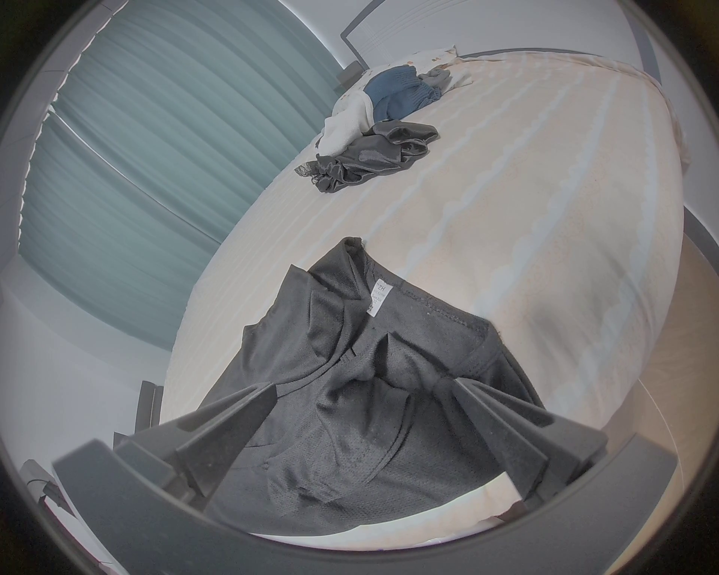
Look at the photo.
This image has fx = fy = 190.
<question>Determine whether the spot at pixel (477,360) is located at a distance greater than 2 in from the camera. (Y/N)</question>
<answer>Y</answer>
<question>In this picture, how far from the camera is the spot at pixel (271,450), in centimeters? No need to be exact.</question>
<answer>14 cm from the camera.</answer>
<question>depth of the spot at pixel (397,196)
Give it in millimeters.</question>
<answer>About 225 mm.</answer>
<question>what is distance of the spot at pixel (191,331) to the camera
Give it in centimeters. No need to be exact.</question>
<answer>The camera is 61 cm from the spot at pixel (191,331).</answer>
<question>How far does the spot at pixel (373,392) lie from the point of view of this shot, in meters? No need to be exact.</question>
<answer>Roughly 0.11 m.</answer>
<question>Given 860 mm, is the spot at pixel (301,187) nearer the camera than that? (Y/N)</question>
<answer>Y</answer>
